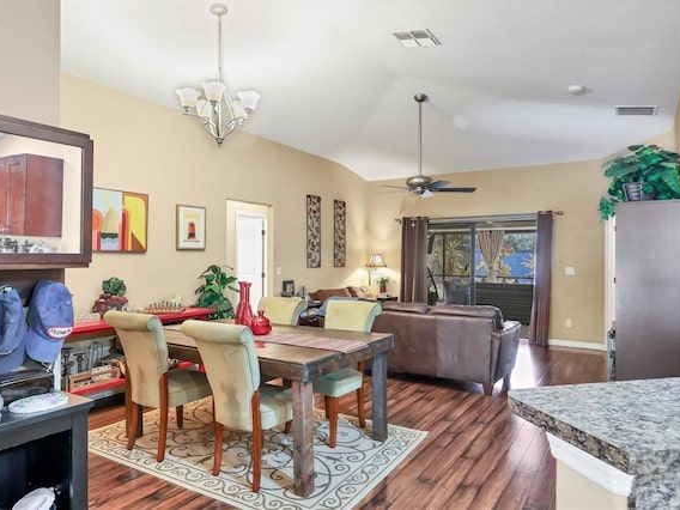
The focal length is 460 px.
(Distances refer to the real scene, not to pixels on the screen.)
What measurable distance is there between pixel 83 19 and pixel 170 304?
2818mm

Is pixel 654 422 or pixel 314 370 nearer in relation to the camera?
pixel 654 422

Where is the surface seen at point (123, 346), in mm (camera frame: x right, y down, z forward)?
(-1544, 654, 3246)

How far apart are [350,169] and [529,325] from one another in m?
4.19

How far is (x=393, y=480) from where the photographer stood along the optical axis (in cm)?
279

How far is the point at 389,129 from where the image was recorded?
21.8ft

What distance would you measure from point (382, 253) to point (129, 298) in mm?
5275

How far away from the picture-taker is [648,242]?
3.20 m

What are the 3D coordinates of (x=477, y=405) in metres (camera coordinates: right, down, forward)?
(1.27, 1.39, 4.22)

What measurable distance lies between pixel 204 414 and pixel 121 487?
1296mm

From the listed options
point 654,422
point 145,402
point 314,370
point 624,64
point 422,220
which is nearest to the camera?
point 654,422

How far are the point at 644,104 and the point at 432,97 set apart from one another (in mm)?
2216

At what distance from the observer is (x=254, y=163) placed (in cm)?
637

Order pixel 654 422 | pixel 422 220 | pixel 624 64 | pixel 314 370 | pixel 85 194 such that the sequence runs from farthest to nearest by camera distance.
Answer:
pixel 422 220
pixel 624 64
pixel 314 370
pixel 85 194
pixel 654 422

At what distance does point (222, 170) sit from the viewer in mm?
5894

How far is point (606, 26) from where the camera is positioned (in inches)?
135

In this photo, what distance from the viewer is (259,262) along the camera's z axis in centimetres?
691

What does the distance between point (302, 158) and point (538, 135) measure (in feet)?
11.4

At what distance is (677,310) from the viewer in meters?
3.11

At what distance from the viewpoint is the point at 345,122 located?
6.38 m

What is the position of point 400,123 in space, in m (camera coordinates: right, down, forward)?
(0.85, -1.85, 6.42)

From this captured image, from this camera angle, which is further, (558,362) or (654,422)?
(558,362)

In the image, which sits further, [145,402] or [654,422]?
[145,402]
